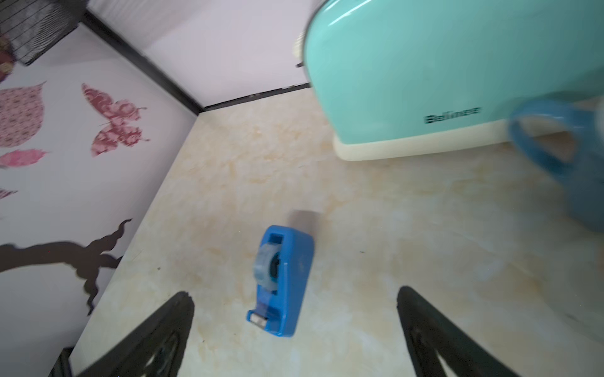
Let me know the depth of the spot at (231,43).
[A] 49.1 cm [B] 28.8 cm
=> [A] 49.1 cm
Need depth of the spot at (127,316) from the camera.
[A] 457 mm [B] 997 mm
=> [A] 457 mm
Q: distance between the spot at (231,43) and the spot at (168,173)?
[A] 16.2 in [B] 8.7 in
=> [A] 16.2 in
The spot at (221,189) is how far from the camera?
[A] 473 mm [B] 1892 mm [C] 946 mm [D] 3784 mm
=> [A] 473 mm
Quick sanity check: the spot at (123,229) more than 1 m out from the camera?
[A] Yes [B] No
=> [B] No
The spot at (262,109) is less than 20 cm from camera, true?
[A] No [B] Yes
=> [A] No
